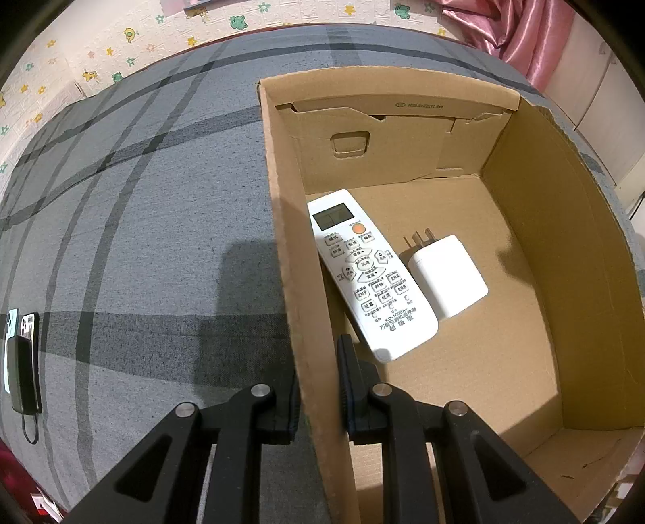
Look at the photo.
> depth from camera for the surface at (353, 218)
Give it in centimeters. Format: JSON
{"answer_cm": 18.2}
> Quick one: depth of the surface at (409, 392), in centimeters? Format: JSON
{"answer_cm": 14.8}
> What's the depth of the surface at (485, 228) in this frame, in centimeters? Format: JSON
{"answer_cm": 19.1}
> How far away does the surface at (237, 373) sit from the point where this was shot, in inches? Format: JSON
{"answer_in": 6.2}
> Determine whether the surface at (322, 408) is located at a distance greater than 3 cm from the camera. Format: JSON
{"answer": true}
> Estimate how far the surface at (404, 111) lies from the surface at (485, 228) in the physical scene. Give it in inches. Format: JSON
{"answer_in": 5.0}
